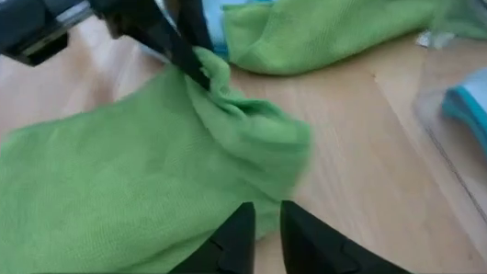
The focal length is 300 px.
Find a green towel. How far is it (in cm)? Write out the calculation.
Location: (289, 36)
Edges: (226, 34), (402, 34)
Apparent span = 402 - 226 = 176 px
True span ≈ 16.2 cm
Distance from the camera = focal length × true span / apparent span = 300 × 16.2 / 176 = 27.6 cm
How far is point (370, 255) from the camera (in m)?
0.065
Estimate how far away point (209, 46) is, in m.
0.196
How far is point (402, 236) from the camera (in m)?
0.157
